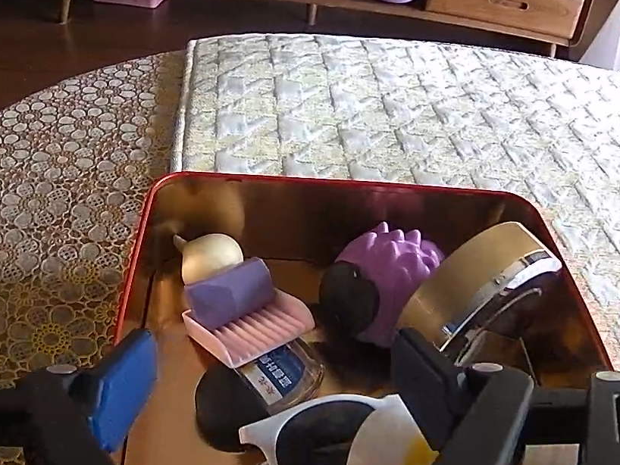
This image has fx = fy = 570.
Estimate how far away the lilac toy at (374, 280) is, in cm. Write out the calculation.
Real size ≈ 4.8 cm
Opposite edges: (344, 330), (405, 232)
Size in pixels = √((405 − 344)² + (330 − 232)²) = 115 px
Depth = focal length × real size ÷ size in pixels = 570 × 4.8 ÷ 115 = 23.8 cm
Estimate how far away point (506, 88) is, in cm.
49.2
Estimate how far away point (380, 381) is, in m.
0.232
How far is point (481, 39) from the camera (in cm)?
162.7
